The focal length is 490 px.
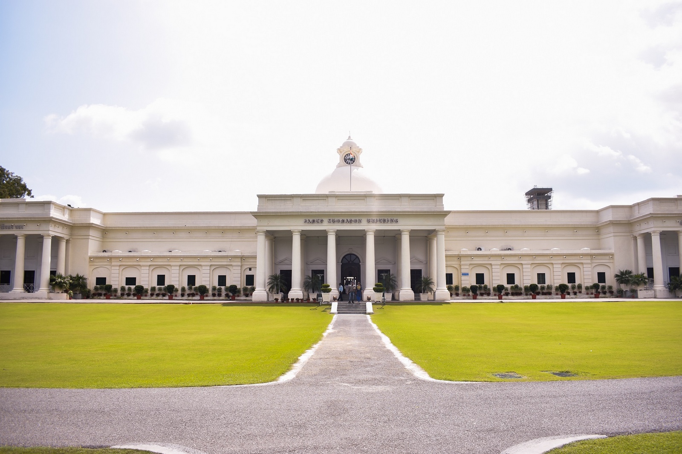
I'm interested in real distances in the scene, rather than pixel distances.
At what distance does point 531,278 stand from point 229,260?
3388 centimetres

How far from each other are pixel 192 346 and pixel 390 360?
27.5 feet

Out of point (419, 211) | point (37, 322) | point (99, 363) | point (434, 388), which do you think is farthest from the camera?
point (419, 211)

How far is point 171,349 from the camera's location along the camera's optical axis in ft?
59.7

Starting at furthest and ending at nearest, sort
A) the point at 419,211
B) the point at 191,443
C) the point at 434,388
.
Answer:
the point at 419,211 → the point at 434,388 → the point at 191,443

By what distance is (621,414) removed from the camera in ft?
28.7

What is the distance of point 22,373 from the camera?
12.6 meters

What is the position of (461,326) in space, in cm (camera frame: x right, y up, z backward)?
(671, -552, -2725)

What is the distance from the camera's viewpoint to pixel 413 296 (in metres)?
46.7

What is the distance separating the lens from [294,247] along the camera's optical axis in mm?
47969

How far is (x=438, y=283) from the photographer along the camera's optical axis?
4756cm

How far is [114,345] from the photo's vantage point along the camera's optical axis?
754 inches

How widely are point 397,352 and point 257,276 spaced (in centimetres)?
3234

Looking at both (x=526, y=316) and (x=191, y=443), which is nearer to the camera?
(x=191, y=443)

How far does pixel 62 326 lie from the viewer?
2719 cm

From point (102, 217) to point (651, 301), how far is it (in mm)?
58139

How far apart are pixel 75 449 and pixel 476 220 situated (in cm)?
5408

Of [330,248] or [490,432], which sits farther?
[330,248]

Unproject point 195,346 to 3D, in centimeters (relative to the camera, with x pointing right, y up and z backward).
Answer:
(-567, -467, -1905)

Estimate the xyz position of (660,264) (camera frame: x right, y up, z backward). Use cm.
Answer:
(3288, -388, -5034)

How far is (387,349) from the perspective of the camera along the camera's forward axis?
18109 millimetres

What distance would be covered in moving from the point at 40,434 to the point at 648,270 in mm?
59407

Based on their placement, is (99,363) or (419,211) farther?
(419,211)
